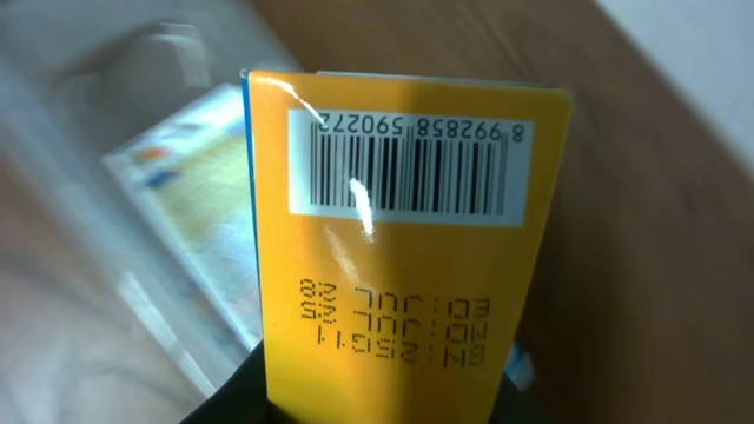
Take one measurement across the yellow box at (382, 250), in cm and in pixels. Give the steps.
True size ≈ 4.1 cm
Endpoints: (258, 246), (535, 255)
Apparent size = √((535 - 258)² + (255 - 246)²) = 277 px
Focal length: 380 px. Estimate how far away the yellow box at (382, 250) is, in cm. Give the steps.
Distance = focal length · true size / apparent size = 380 · 4.1 / 277 = 5.6 cm
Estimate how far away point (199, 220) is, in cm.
27.2
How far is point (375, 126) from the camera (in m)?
0.05
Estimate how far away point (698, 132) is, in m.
0.40
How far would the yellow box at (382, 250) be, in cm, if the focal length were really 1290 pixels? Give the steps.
Distance = focal length · true size / apparent size = 1290 · 4.1 / 277 = 19.1 cm
